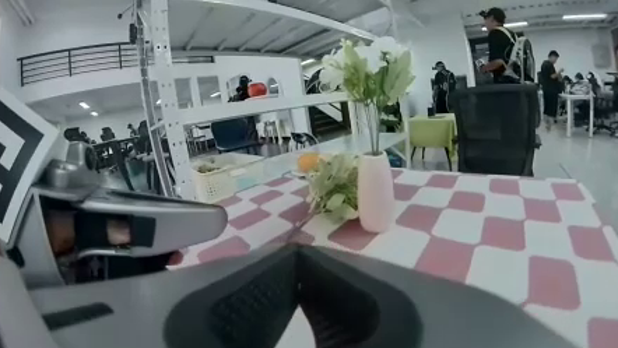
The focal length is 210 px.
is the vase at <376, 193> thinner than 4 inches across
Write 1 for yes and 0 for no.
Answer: 1
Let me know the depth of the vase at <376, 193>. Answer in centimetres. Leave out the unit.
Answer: 30.0
